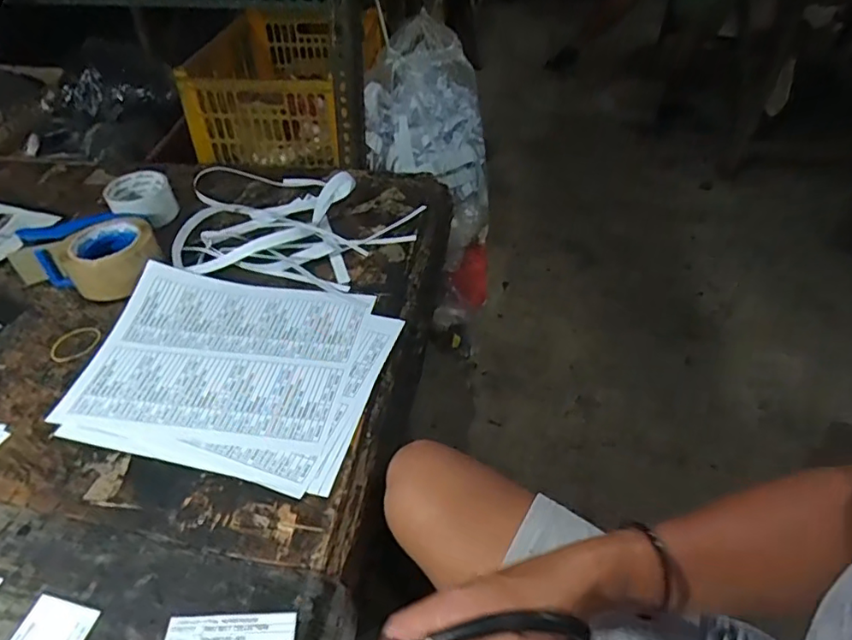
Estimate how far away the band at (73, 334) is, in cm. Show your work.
Edges: (49, 357), (100, 331)
Physical size ~ 6.3 cm
Size in pixels = sqrt((100 - 49)**2 + (357 - 331)**2) = 57 px
Focal length ~ 560 px
Distance = focal length * physical size / size in pixels = 560 * 6.3 / 57 = 61.9 cm
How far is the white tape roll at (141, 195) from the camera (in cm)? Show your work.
Edges: (103, 198), (176, 198)
Physical size ~ 10.1 cm
Size in pixels = 176 - 103 = 73 px
Distance = focal length * physical size / size in pixels = 560 * 10.1 / 73 = 77.5 cm
